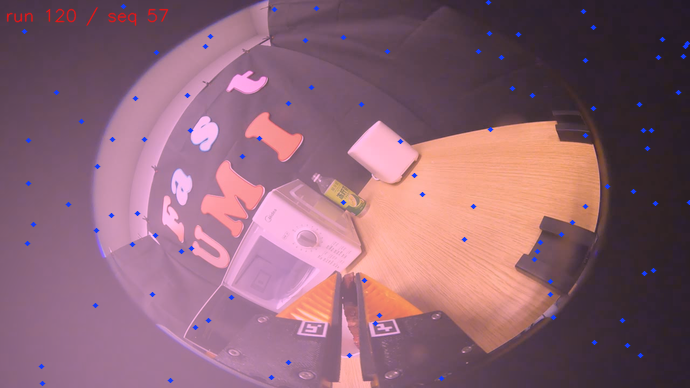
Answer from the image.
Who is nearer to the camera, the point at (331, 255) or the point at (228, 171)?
the point at (331, 255)

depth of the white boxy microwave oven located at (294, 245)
around 0.310 m

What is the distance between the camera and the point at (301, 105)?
around 0.697 m

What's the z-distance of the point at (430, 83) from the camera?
around 0.497 m

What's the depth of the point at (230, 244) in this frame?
around 0.798 m

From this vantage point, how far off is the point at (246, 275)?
around 0.459 m

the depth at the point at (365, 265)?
around 0.310 m

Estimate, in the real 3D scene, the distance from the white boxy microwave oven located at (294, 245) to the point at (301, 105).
around 0.726 m

